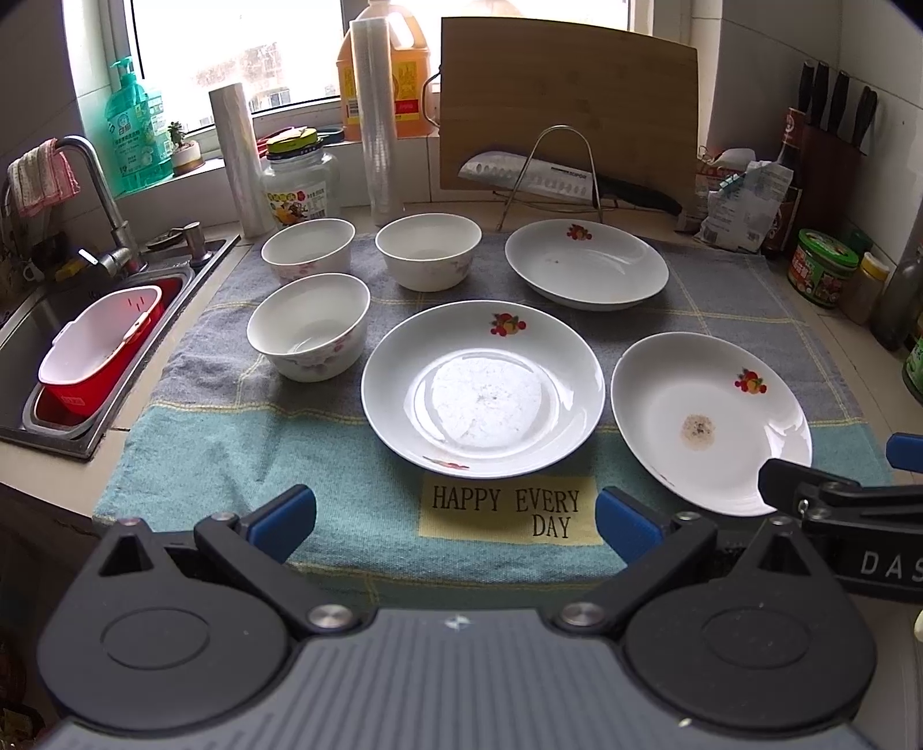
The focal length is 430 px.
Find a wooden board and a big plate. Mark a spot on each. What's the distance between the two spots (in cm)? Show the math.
Wooden board: pixel (514, 77), depth ≈ 44.5 cm
Big plate: pixel (476, 389), depth ≈ 34.5 cm
Difference in the image plane ≈ 40.4 cm
Depth difference = 44.5 - 34.5 = 10.0 cm
Straight-line distance = √(difference in the image plane² + depth difference²) = √(40.4² + 10.0²) = 41.6 cm
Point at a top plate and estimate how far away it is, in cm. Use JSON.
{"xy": [581, 264], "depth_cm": 47.6}
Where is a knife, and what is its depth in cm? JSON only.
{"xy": [491, 168], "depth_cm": 50.2}
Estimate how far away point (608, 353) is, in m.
0.377
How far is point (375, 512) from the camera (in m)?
0.279
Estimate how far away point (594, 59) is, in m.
0.422
